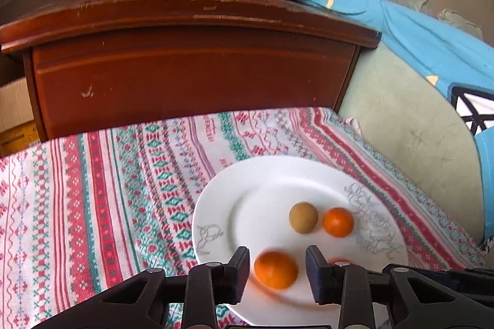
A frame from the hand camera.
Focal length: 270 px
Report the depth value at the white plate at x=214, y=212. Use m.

0.227 m.

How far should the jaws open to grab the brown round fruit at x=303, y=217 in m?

0.026 m.

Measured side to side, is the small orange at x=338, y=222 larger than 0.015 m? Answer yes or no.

Yes.

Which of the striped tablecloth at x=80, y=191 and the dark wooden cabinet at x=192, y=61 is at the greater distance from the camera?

The dark wooden cabinet.

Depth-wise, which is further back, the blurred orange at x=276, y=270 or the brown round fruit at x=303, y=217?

The brown round fruit.

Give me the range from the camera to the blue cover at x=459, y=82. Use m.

0.268 m.

